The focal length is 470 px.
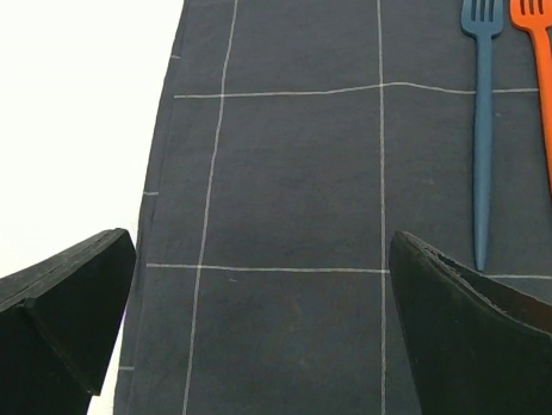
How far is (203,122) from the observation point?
0.260 metres

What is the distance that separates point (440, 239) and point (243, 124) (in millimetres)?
118

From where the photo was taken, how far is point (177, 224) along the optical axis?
0.789 feet

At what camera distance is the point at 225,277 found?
227mm

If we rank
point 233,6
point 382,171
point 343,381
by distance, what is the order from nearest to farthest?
point 343,381, point 382,171, point 233,6

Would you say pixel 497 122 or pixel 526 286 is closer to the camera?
pixel 526 286

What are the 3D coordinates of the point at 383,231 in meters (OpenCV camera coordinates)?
(0.051, 0.012, 0.223)

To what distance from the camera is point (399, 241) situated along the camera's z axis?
0.456ft

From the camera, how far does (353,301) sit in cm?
21.4

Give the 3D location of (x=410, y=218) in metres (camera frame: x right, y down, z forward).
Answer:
(0.064, 0.005, 0.224)

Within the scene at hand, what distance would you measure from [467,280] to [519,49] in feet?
0.667

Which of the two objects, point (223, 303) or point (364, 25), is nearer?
point (223, 303)

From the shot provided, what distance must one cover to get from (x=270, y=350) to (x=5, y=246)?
15.7 centimetres

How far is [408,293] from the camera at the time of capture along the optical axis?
5.05 inches

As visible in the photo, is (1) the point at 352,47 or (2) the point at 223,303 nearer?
(2) the point at 223,303

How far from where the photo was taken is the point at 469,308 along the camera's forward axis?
87 millimetres

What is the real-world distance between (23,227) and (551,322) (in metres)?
0.258

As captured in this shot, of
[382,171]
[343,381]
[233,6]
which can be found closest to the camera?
[343,381]

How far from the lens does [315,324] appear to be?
0.213 metres

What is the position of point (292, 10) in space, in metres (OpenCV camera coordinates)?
(0.010, -0.120, 0.278)

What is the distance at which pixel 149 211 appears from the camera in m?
0.246

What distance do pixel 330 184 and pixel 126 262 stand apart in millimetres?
121

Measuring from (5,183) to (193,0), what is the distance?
161 millimetres
